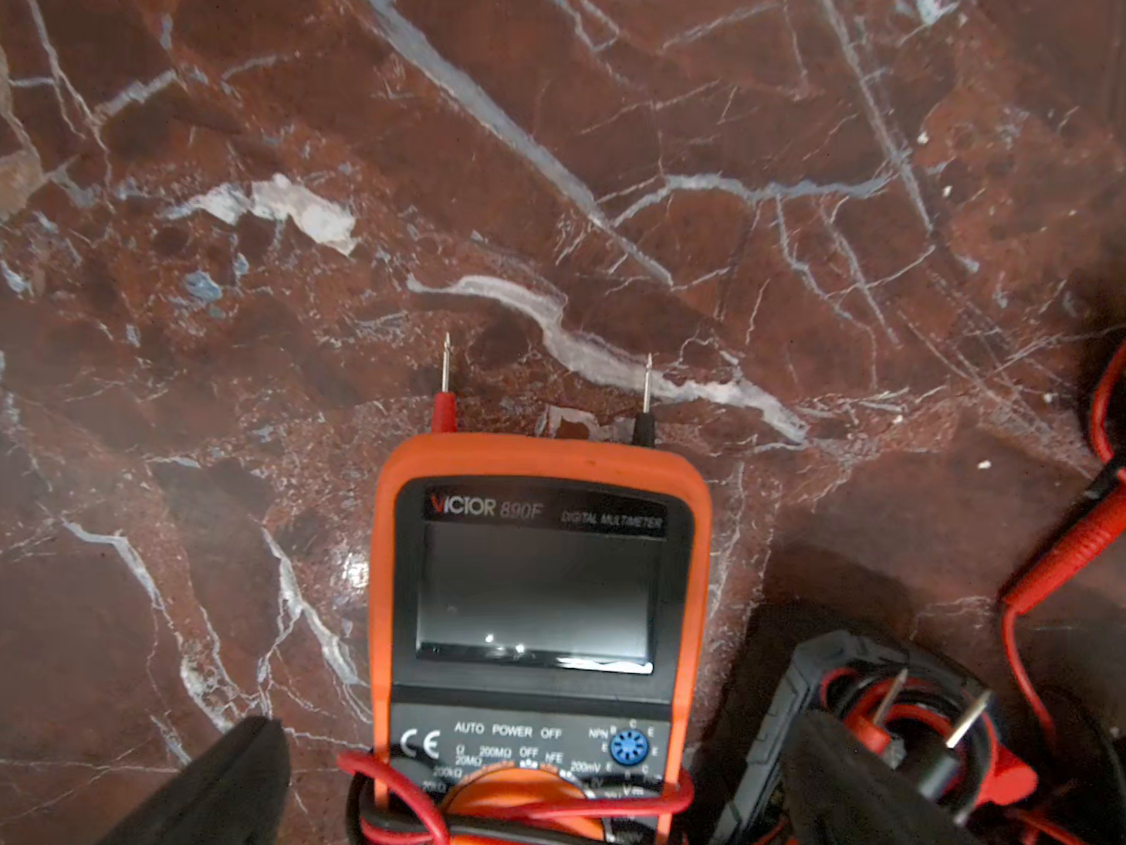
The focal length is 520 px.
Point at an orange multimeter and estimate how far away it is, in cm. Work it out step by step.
Position in the image: (539, 544)
Opposite edges: (526, 793), (547, 438)
Apparent span = sqrt((547 - 526)^2 + (793 - 438)^2) = 356 px
Physical span ≈ 8.3 cm
Depth = focal length * physical span / apparent span = 520 * 8.3 / 356 = 12.1 cm
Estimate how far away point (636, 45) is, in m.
0.144
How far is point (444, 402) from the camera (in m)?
0.147
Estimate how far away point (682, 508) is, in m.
0.121
